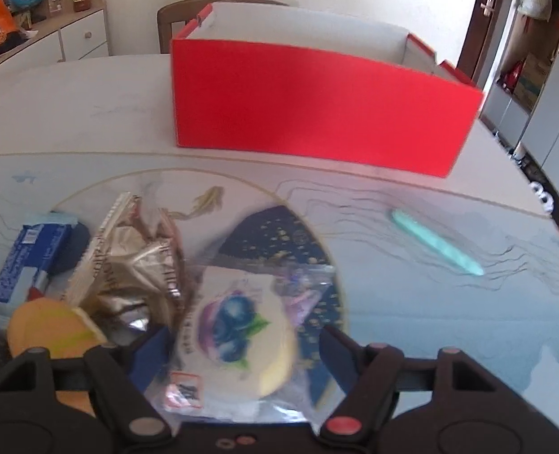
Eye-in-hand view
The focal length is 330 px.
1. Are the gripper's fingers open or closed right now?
They are open.
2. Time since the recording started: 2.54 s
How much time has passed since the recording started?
2.54 seconds have passed since the recording started.
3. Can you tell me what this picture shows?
A gripper is in front of a table with an open red box with a white inside, some shiny wrapped packets, a round orange-yellow item and a thin turquoise stick-like object.
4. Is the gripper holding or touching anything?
It doesn't appear to be holding anything, though a clear-wrapped packet lies between or just beyond its fingers.
5. farther from camera: the spot at <55, 140> or the point seen at <237, 327>?
The spot at <55, 140>
